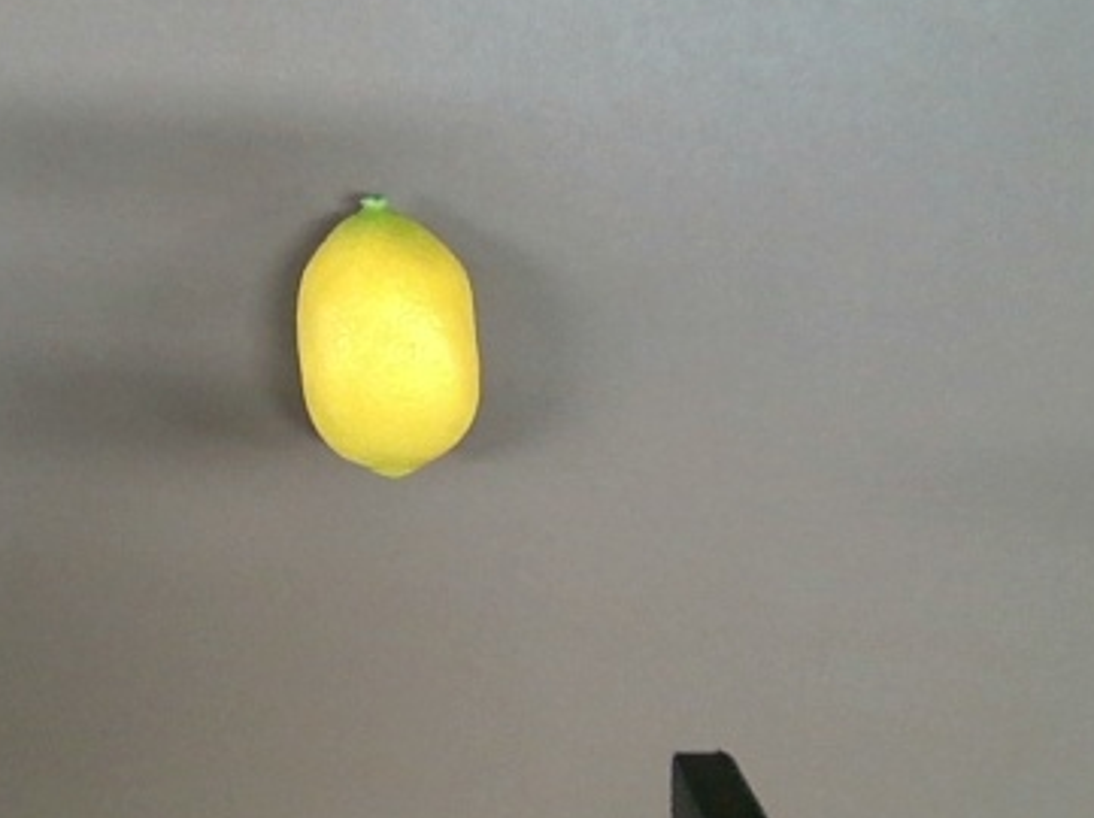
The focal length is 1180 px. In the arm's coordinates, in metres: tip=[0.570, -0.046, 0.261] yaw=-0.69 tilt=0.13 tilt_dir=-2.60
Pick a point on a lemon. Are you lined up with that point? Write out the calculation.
Lemon: at (389, 352)
Spot straight below the gripper: (393, 381)
Error right in the image ≈ -0.001 m
Error up in the image ≈ 0.009 m
Image right, in the arm's axes = (cos(yaw), sin(yaw)) = (cos(-0.69), sin(-0.69)) = (0.771, -0.637)
Image up, in the arm's axes = (-sin(yaw), cos(yaw)) = (0.637, 0.771)
Move = error right · image right + error up · image up = -0.001 · (0.771, -0.637) + 0.009 · (0.637, 0.771) = (0.005, 0.008) m
Target = tip + move = (0.570, -0.046) + (0.005, 0.008) = (0.575, -0.038) m
Distance to move = √(0.005² + 0.008²) = 0.009 m
Lined up (within 0.02 m)? 0.009 < 0.02, so yes
